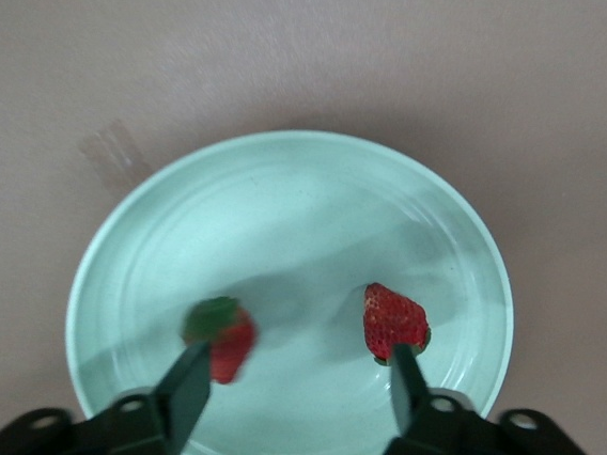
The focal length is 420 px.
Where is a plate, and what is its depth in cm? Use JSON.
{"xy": [292, 219], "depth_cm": 19.2}
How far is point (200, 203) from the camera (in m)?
0.179
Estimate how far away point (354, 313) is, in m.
0.205
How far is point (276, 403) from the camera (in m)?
0.210
